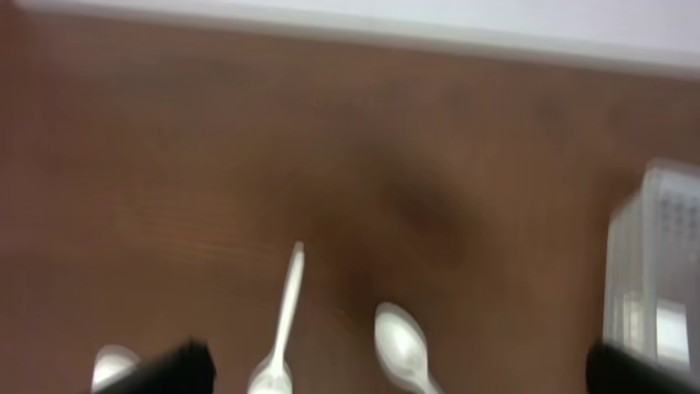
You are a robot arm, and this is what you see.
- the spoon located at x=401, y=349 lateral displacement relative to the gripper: 0.6 cm right
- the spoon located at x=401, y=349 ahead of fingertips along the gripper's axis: 19.6 cm
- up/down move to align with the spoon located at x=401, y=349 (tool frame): 18.4 cm down
